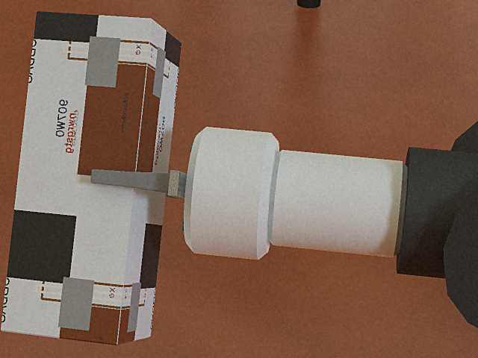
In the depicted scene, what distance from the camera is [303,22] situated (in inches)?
50.31

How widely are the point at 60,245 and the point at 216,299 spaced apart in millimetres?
211

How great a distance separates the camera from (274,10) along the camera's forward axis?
4.288 ft

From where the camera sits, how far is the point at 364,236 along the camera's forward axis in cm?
62.1

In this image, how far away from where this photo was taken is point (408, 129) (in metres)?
1.054

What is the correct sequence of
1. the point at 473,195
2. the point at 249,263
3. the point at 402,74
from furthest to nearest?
the point at 402,74 → the point at 249,263 → the point at 473,195

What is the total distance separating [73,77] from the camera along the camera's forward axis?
630mm

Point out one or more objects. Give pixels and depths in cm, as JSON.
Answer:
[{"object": "box", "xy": [71, 218], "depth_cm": 62.4}]

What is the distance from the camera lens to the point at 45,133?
0.630 metres

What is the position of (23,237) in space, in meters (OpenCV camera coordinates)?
(-0.120, 0.033, 0.628)

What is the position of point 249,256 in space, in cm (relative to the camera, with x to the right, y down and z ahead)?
(0.6, 4.4, 63.7)

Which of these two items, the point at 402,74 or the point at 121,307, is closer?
the point at 121,307

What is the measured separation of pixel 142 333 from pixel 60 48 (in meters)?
0.171

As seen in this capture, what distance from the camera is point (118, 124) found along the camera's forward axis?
623 mm

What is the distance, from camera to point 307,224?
2.040ft

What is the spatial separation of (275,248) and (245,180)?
26.4 cm

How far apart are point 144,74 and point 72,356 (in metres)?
0.226

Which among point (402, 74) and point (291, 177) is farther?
point (402, 74)
